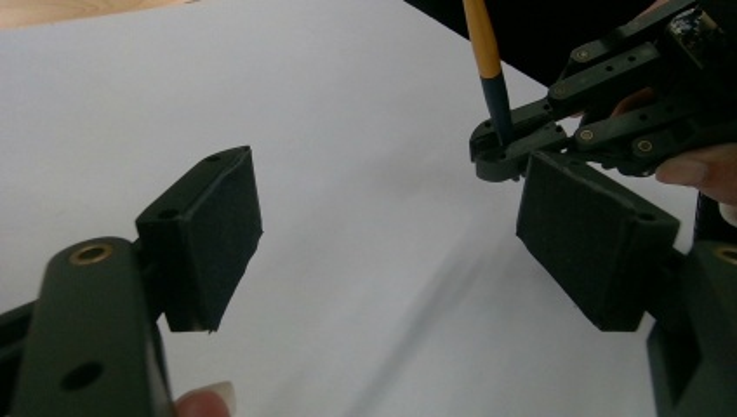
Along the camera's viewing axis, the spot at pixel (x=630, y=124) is 16.1 cm out.
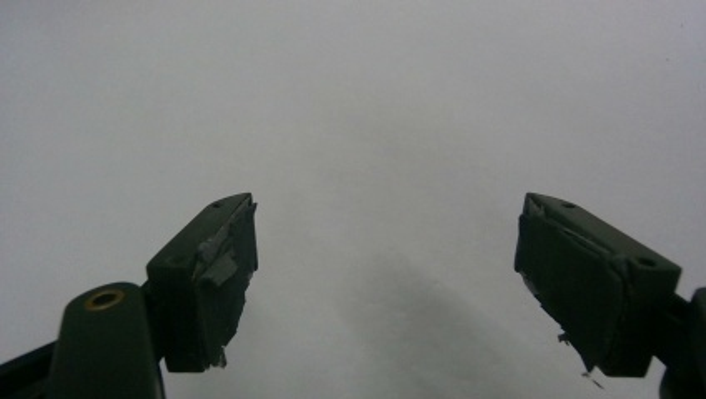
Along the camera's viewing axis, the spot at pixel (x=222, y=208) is 8.7 cm out.
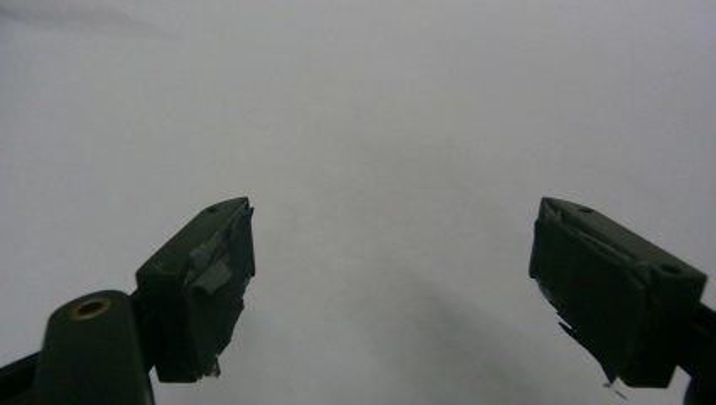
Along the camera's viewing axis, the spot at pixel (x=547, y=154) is 16.9 cm out.
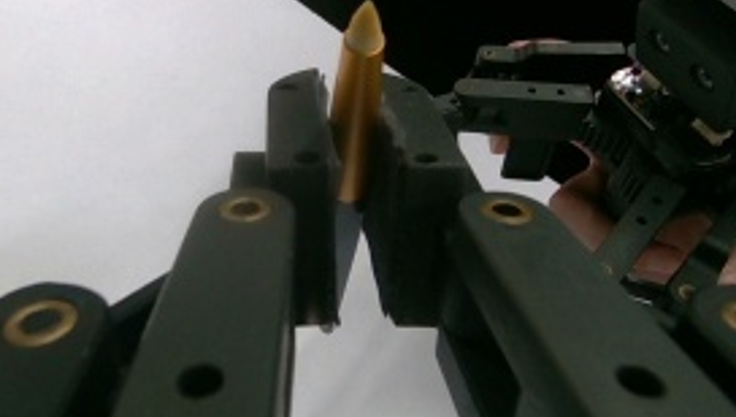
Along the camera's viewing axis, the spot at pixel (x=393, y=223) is 8.8 cm out.
